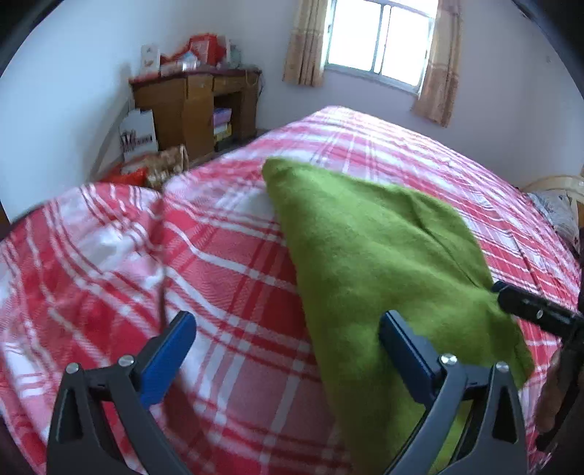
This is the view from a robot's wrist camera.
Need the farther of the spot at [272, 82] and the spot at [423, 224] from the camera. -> spot at [272, 82]
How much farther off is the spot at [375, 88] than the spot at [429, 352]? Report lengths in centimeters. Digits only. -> 148.0
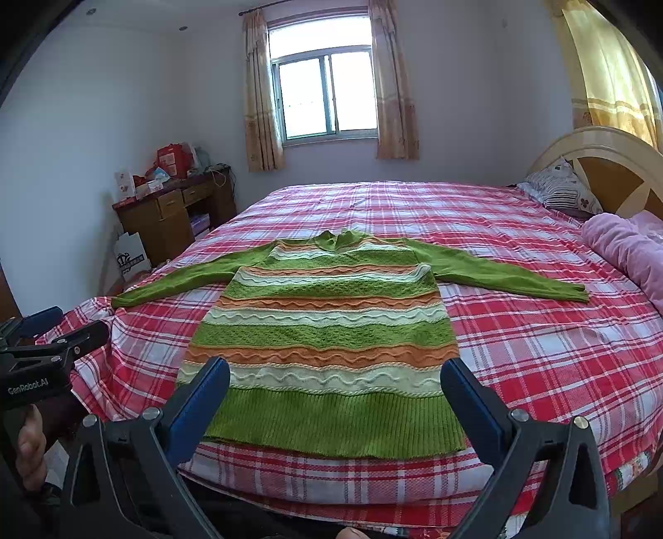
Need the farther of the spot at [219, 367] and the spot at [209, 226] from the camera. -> spot at [209, 226]
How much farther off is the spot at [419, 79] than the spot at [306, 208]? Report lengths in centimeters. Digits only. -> 59.8
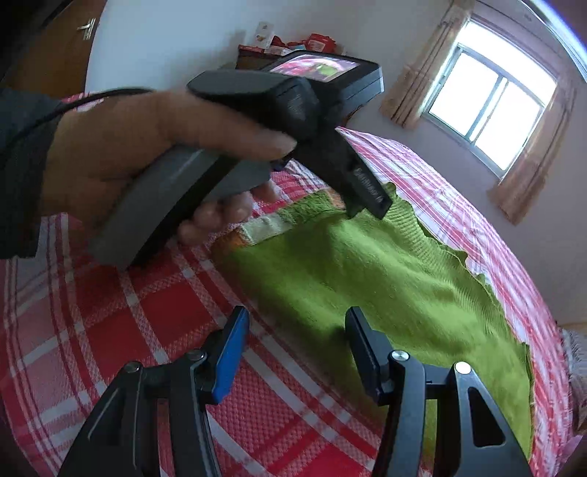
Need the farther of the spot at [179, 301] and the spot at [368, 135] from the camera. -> spot at [368, 135]
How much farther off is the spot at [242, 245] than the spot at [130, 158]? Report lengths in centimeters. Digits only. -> 6.8
